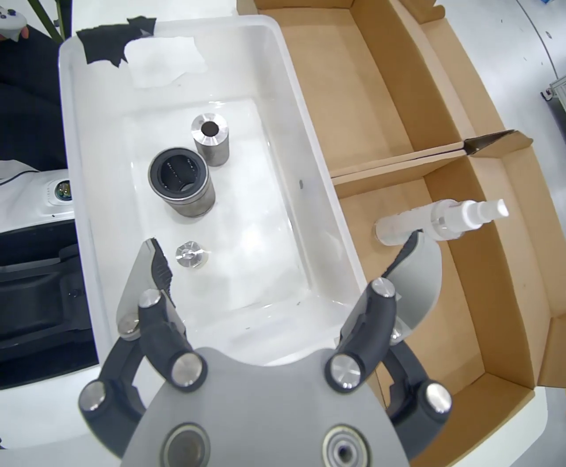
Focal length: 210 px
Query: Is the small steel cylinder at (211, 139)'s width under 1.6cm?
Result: No.
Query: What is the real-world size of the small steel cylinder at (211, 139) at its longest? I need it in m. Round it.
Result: 0.06m.
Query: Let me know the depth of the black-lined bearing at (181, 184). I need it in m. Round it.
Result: 0.24m.
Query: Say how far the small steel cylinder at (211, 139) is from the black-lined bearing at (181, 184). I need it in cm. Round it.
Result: 7cm.
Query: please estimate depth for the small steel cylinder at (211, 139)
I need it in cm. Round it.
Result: 21cm.
